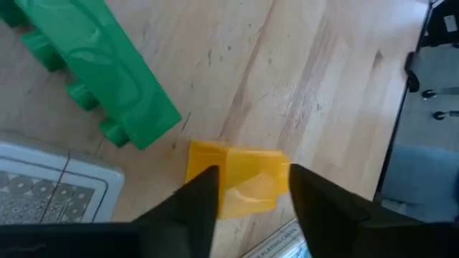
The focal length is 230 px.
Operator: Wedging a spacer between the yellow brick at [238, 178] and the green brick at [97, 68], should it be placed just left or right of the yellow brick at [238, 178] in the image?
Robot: left
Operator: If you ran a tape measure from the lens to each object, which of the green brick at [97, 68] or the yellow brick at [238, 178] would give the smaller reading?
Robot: the green brick
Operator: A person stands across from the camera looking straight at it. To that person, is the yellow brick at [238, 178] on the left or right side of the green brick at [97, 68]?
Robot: left
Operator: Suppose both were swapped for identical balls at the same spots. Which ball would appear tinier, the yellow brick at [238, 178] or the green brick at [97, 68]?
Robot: the yellow brick
